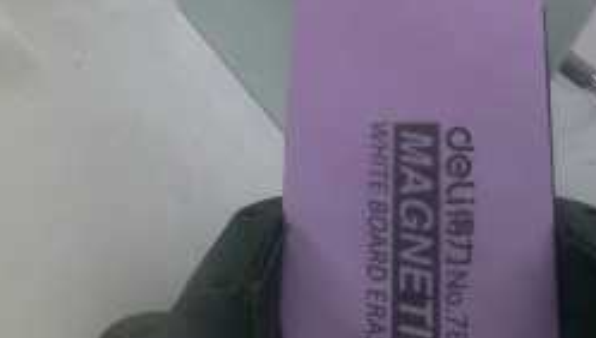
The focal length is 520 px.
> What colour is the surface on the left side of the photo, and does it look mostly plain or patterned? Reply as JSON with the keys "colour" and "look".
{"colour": "white", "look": "mostly plain"}
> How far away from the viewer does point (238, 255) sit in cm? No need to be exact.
8 cm.
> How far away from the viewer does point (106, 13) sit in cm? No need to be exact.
31 cm.
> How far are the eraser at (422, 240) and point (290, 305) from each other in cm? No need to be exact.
2 cm.
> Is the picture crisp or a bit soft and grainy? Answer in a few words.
A bit soft and grainy.
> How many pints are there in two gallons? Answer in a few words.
16 pints.
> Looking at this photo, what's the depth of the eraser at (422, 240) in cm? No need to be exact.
8 cm.
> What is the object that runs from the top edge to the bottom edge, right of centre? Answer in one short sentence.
It is a purple magnetic whiteboard eraser.
